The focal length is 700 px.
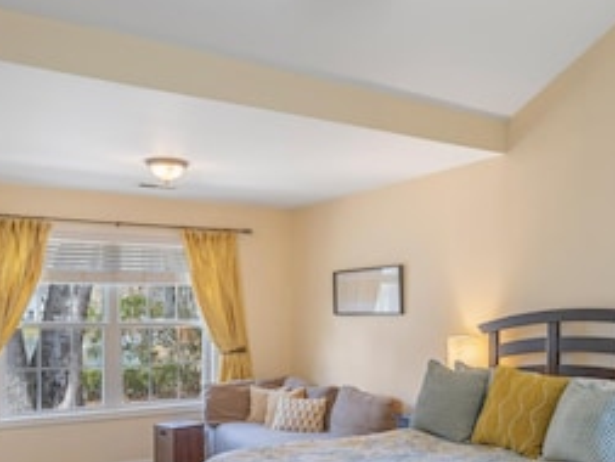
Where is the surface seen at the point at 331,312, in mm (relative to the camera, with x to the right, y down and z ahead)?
(251, 774, 6426)

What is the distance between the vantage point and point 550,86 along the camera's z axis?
4.30 metres

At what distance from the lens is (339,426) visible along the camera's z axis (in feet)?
17.2

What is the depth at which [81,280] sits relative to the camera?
6240 mm

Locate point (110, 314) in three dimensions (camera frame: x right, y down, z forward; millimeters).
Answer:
(-1711, 780, 6406)

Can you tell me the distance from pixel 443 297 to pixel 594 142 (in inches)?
63.9

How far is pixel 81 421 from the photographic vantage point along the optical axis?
609cm

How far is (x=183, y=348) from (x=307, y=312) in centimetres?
123

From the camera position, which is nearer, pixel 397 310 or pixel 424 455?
pixel 424 455

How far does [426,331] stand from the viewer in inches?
204

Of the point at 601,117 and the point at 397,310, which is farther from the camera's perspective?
the point at 397,310

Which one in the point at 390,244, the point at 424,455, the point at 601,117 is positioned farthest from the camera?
the point at 390,244

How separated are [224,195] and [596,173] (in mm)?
3417

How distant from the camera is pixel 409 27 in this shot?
3.64 m

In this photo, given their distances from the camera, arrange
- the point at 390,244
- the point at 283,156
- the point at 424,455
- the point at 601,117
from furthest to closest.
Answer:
the point at 390,244, the point at 283,156, the point at 601,117, the point at 424,455

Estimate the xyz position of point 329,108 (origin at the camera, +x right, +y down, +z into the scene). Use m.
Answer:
(0.14, -0.65, 3.97)

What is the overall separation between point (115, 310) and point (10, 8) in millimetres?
3641

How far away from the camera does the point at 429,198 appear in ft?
17.4

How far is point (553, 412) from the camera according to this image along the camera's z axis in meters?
3.29

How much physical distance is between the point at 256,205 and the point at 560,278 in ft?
11.6

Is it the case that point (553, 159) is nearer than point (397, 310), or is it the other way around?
point (553, 159)

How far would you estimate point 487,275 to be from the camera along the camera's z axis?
4657 mm

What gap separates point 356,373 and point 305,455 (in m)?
2.77
